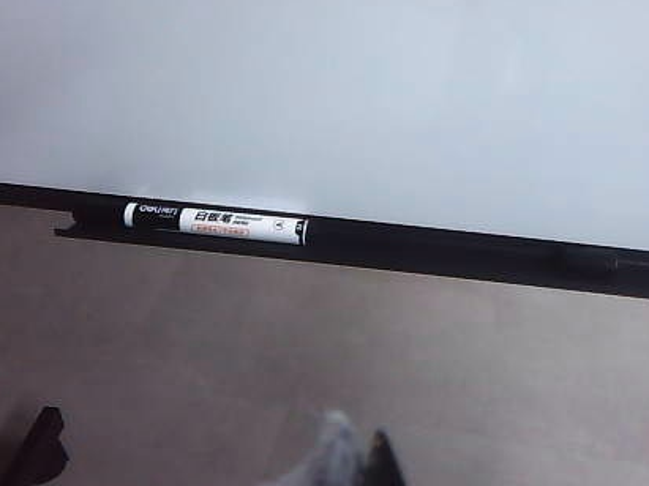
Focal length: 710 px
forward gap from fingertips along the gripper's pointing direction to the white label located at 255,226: 29.8 centimetres
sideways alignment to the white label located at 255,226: left: 9.9 centimetres
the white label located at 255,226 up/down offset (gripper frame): down: 16.0 centimetres
